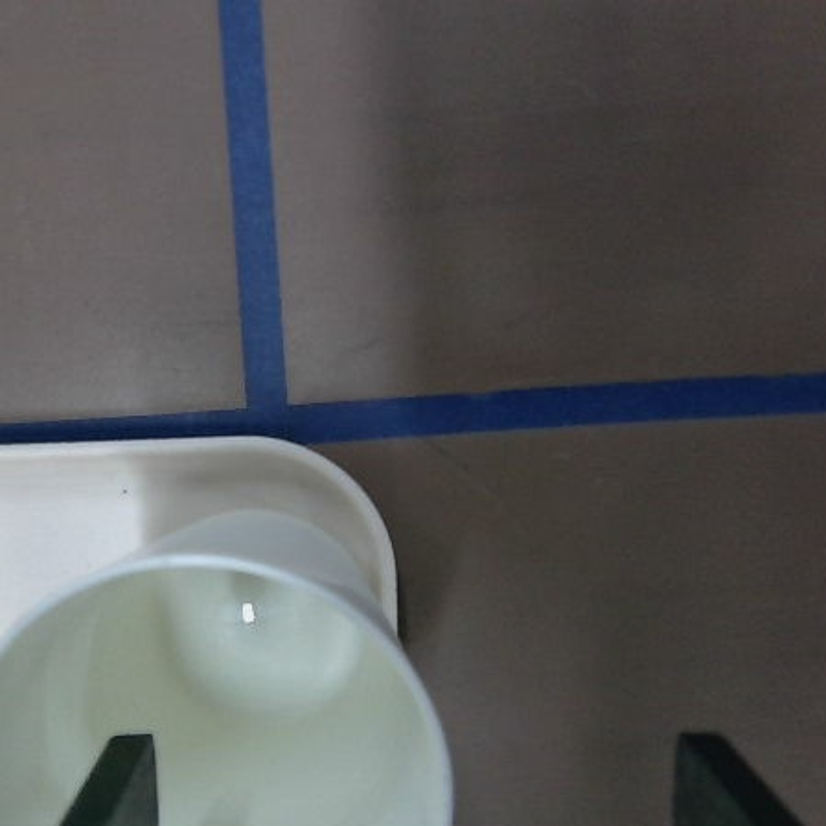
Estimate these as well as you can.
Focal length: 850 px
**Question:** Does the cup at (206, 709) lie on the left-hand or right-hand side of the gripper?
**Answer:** left

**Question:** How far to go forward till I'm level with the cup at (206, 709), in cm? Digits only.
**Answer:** 5.4

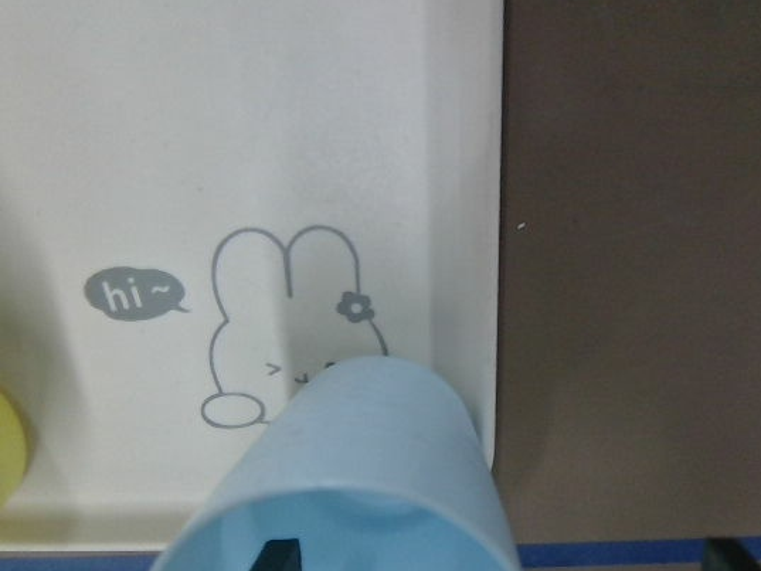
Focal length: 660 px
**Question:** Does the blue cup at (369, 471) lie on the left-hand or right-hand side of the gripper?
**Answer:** left

